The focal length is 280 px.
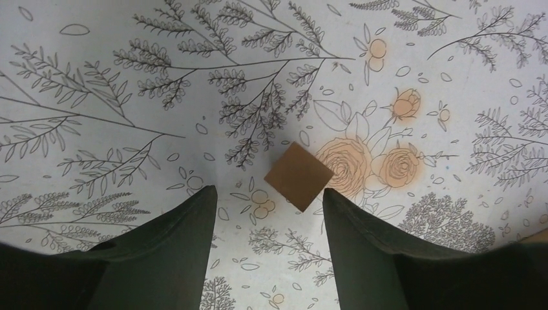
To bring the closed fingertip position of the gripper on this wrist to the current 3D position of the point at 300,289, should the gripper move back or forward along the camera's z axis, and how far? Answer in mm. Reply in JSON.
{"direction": "forward", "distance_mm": 32}

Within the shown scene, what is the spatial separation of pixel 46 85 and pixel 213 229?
0.103 m

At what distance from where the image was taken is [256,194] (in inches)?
6.27

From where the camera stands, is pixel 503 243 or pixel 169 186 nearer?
pixel 169 186

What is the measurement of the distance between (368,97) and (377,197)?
6.4 cm

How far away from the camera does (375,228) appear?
91 mm

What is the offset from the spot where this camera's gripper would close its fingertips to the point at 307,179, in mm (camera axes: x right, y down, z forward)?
(20, -7, 1)

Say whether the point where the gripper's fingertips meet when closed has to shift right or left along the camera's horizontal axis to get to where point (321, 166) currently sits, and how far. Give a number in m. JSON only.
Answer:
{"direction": "right", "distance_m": 0.027}

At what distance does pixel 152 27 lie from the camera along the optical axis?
0.129 m

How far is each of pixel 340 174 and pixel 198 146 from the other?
0.278 ft

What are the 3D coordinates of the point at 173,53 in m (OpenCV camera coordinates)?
(-0.049, -0.051, 0.133)

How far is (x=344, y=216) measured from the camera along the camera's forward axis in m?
0.107

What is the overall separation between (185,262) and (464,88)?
0.621ft

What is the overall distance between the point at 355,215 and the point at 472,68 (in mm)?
140

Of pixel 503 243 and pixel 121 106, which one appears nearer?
pixel 121 106

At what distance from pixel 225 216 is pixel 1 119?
0.113 metres

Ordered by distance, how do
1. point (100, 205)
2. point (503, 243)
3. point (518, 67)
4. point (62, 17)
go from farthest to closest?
point (503, 243) > point (518, 67) > point (100, 205) > point (62, 17)

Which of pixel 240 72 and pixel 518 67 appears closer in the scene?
pixel 240 72

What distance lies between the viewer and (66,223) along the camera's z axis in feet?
0.459

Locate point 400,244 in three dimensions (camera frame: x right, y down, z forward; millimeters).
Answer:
(35, 24, 76)

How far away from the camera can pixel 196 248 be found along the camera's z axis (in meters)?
0.111

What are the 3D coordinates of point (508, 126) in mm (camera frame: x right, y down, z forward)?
(162, -22, 190)

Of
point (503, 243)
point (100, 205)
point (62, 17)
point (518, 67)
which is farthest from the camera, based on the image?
point (503, 243)

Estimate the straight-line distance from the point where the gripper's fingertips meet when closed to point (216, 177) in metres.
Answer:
0.031

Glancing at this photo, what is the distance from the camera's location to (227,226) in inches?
6.28

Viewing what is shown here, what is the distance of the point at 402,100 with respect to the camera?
167mm

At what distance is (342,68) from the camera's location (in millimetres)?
154
